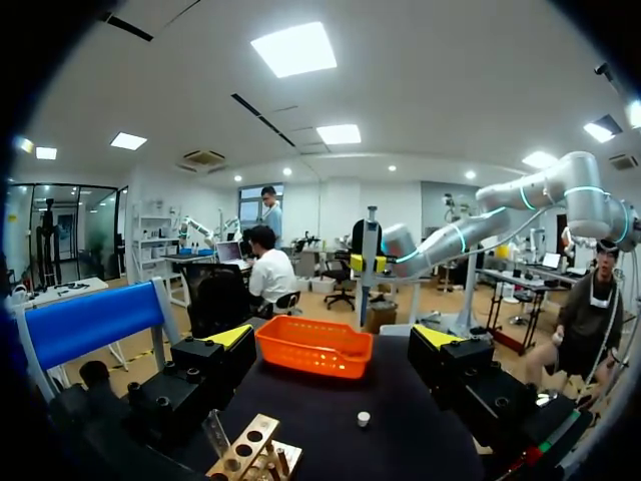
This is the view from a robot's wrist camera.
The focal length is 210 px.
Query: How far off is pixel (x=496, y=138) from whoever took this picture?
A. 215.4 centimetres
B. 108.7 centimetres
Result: A.
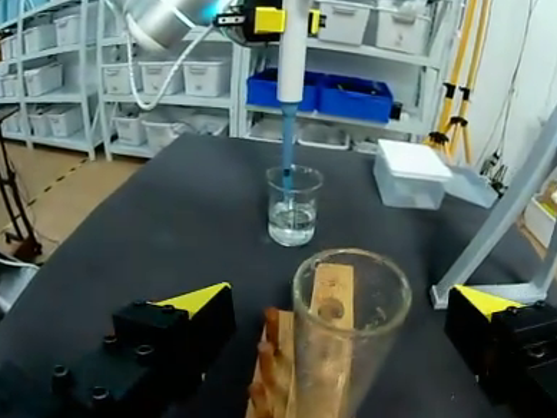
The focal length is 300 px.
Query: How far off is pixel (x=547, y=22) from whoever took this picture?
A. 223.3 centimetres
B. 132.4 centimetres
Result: B.
